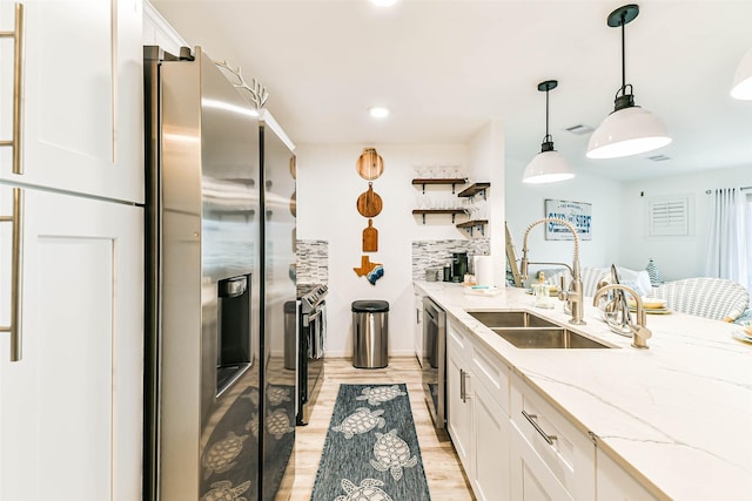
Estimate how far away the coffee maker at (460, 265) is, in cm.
369.1
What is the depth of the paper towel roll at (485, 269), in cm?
286.1
